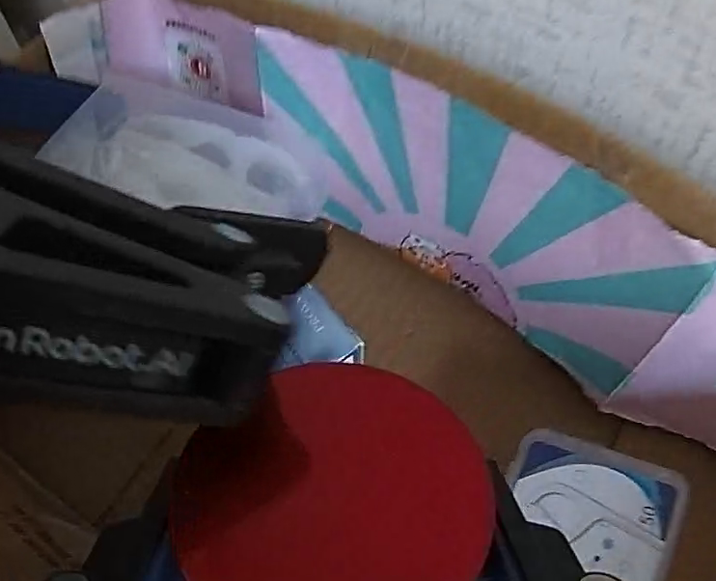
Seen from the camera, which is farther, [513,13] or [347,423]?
[513,13]

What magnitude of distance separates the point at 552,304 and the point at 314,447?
0.119 metres

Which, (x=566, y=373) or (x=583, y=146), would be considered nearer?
(x=583, y=146)

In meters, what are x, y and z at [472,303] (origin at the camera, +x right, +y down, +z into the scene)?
(0.044, 0.005, 0.224)

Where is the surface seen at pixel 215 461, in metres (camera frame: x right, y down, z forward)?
(-0.023, 0.028, 0.093)

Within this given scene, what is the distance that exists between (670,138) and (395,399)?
108 millimetres

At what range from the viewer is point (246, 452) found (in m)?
0.094

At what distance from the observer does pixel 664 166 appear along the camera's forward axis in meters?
0.144

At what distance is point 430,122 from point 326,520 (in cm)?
12.6

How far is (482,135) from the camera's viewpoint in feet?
0.541

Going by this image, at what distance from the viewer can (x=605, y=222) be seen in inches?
6.08

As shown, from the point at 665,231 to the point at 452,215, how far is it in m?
0.073

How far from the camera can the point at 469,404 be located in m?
0.206

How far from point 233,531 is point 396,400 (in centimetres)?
3.6

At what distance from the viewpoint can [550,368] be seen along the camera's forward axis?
21.1 cm

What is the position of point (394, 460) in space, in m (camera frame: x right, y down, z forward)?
(0.006, 0.027, 0.093)

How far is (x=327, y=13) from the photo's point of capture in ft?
0.587

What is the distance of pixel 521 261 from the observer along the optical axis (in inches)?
7.34

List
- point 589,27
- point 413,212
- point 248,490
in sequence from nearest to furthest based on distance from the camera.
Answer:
1. point 248,490
2. point 589,27
3. point 413,212

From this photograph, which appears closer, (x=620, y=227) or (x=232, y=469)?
(x=232, y=469)

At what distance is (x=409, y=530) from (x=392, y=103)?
13.2 cm

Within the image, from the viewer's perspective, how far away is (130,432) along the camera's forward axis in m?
0.207

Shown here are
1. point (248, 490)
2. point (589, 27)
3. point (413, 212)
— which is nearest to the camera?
point (248, 490)
